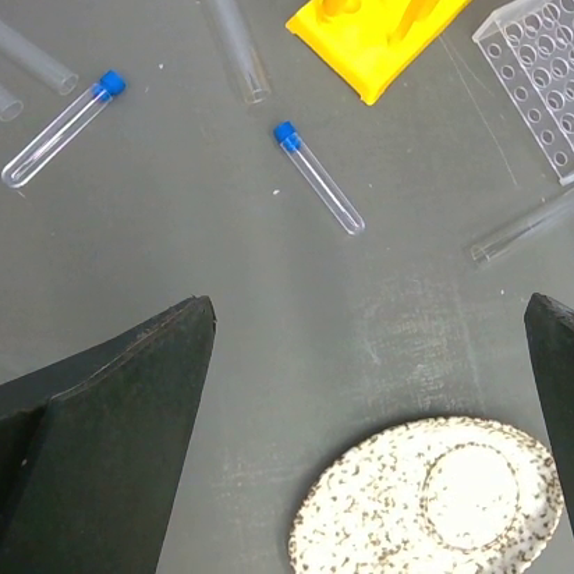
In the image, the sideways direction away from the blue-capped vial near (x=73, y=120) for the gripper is right.
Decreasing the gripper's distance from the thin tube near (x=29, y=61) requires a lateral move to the left.
